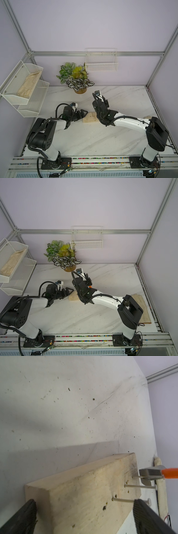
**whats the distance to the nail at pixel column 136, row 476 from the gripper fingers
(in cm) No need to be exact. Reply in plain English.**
Straight-line range from the fingertips to the nail at pixel column 136, row 476: 16 cm.

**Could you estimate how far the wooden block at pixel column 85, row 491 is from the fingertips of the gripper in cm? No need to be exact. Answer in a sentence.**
The distance from the fingertips to the wooden block at pixel column 85, row 491 is 2 cm.

